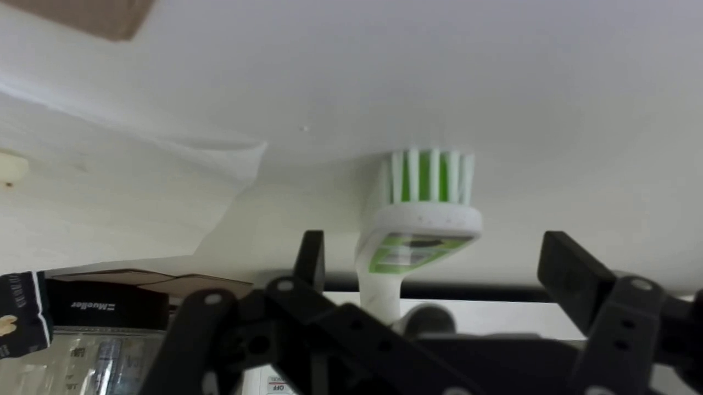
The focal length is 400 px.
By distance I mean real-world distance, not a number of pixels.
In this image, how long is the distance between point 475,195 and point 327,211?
2.80 inches

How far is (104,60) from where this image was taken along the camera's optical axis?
0.096m

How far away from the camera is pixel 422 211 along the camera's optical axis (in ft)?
0.435

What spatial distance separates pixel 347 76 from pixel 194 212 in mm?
130

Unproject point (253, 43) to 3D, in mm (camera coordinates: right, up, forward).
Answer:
(-23, 36, 92)

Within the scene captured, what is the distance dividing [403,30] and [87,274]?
1.238ft

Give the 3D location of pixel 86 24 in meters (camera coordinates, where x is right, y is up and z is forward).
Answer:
(-0.057, 0.037, 0.086)

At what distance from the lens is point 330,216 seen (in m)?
0.208

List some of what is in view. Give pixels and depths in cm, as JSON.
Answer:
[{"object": "brush", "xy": [420, 219], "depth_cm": 13.3}, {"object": "desk", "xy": [511, 104], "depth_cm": 11.4}, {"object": "kettle", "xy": [107, 304], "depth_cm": 39.1}]

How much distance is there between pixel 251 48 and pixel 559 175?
0.128m

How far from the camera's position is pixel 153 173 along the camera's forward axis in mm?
155

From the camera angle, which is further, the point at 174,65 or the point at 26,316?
the point at 26,316

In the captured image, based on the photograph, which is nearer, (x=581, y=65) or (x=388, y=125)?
(x=581, y=65)

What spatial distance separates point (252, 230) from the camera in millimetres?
232

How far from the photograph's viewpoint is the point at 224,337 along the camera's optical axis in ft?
0.315

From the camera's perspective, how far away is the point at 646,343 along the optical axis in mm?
85

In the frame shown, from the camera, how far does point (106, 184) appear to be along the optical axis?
0.166 meters
